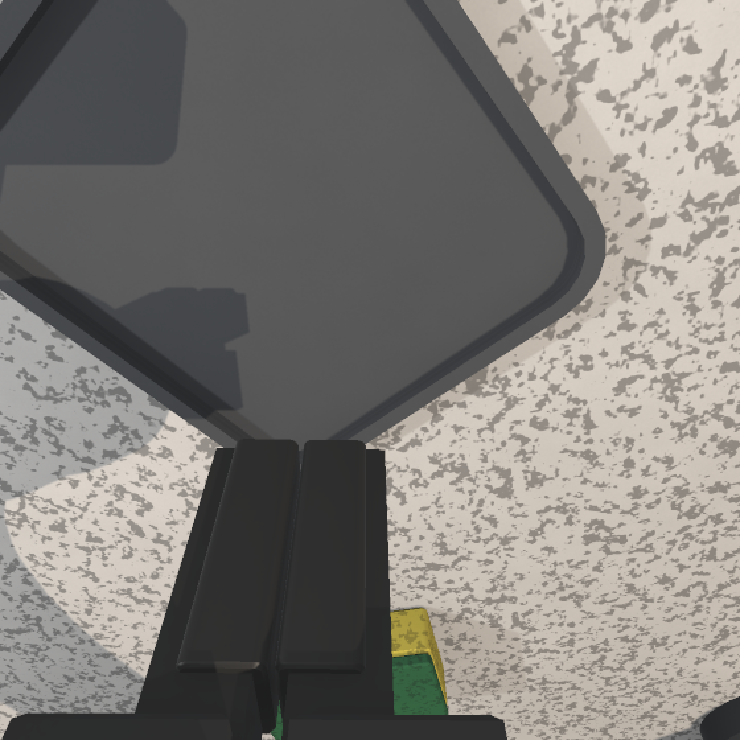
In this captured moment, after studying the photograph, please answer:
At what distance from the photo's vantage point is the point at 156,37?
14.4cm

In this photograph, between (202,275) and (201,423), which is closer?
(202,275)

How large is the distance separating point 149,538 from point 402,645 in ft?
0.422

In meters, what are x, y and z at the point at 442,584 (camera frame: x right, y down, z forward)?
(0.035, 0.105, 0.286)

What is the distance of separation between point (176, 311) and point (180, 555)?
5.29 inches

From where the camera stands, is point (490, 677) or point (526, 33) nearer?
point (526, 33)

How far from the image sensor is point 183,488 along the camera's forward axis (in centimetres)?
24.4

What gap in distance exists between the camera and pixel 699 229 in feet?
0.586

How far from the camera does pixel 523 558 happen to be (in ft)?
0.900

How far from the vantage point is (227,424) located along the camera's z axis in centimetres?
21.6

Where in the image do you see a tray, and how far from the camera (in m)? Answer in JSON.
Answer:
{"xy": [282, 205], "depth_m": 0.170}

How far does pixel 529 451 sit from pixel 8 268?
0.628ft

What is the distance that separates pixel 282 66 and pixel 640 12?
9.0 centimetres

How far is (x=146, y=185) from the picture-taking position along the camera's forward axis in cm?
16.6

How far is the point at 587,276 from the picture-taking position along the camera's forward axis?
0.578 feet

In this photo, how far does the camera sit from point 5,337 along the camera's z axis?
0.654ft

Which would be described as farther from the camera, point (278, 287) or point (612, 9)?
point (278, 287)

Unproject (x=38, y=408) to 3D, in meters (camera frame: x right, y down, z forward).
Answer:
(-0.123, 0.014, 0.218)
